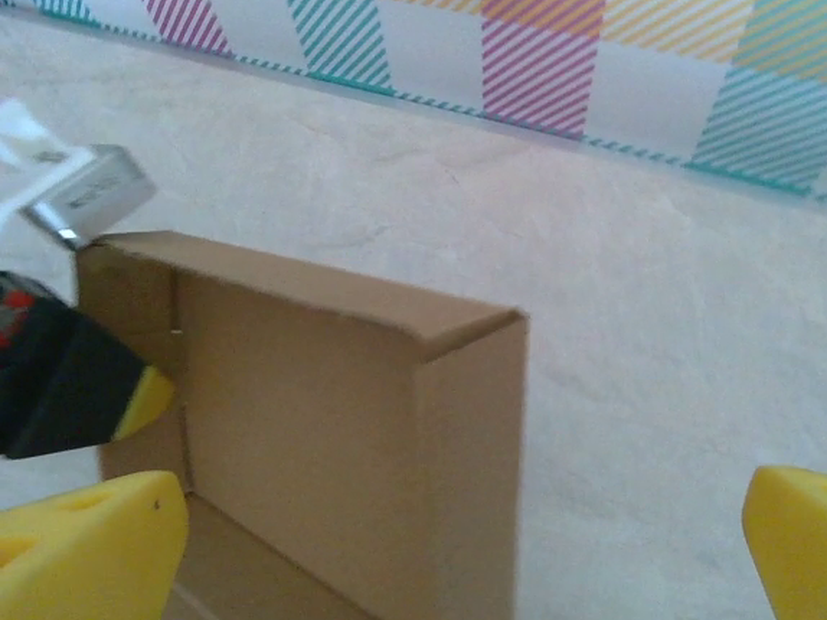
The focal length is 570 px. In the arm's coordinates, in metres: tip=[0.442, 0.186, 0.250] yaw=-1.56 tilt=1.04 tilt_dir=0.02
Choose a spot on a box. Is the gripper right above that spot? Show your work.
Box: at (340, 436)
Going straight down, the gripper lands at: (469, 561)
Error right in the image ≈ -0.050 m
Error up in the image ≈ 0.051 m
Image right, in the arm's axes = (cos(yaw), sin(yaw)) = (cos(-1.56), sin(-1.56)) = (0.011, -1.000)
Image up, in the arm's axes = (-sin(yaw), cos(yaw)) = (1.000, 0.011)
Move = error right × image right + error up × image up = -0.050 × (0.011, -1.000) + 0.051 × (1.000, 0.011) = (0.050, 0.051) m
Goal = tip + move = (0.442, 0.186) + (0.050, 0.051) = (0.492, 0.237) m
Distance to move = √(0.050² + 0.051²) = 0.071 m
Lined up (within 0.02 m)? 0.071 ≥ 0.02, so no
